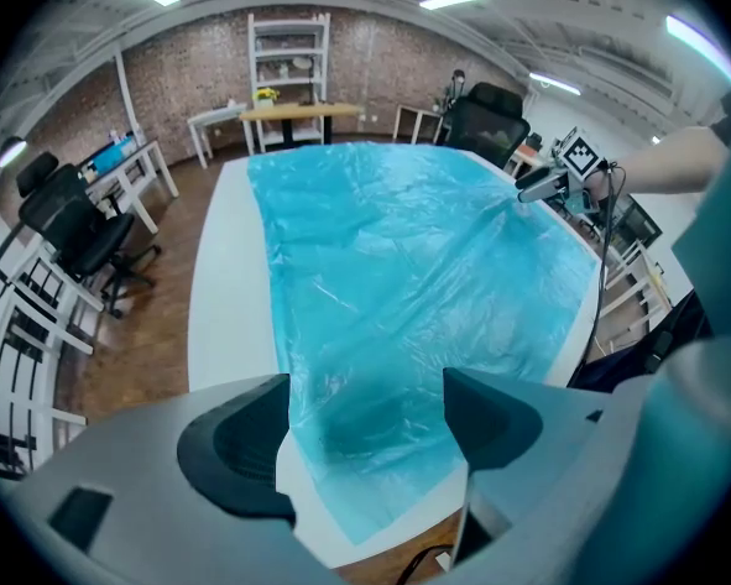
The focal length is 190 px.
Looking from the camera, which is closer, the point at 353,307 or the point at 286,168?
the point at 353,307

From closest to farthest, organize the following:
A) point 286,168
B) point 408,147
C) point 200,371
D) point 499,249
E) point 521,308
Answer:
1. point 200,371
2. point 521,308
3. point 499,249
4. point 286,168
5. point 408,147

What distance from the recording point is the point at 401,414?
0.368 feet

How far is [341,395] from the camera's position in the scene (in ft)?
0.380

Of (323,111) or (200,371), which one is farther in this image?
(323,111)

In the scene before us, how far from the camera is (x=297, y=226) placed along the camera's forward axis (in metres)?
0.199

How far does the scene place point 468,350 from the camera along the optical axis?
0.467 feet

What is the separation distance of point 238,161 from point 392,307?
452 millimetres

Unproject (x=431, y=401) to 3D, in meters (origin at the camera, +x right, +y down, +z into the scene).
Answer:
(0.046, 0.077, 0.118)

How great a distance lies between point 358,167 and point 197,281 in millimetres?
321

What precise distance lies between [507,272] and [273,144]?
142.57 inches

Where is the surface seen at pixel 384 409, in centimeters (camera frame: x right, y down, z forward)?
(1.2, 7.8, 11.3)

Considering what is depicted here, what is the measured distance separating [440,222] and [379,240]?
10.8 centimetres

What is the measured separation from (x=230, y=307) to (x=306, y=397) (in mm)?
99

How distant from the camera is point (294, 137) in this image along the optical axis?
2277 millimetres

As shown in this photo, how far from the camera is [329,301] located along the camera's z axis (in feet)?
0.505

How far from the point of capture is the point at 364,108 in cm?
251.7

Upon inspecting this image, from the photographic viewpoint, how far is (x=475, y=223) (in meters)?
0.254

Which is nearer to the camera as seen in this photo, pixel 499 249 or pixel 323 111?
pixel 499 249

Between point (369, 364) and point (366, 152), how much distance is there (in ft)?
1.451

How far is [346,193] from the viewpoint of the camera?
0.252 metres

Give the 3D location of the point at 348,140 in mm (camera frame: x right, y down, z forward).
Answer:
(-303, -2673, 2682)

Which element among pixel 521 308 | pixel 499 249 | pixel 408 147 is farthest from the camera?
pixel 408 147
